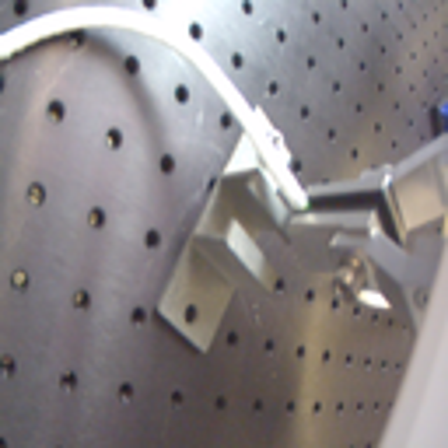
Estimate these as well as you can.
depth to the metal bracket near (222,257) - 6.1 in
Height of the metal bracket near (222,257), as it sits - 1.2 in
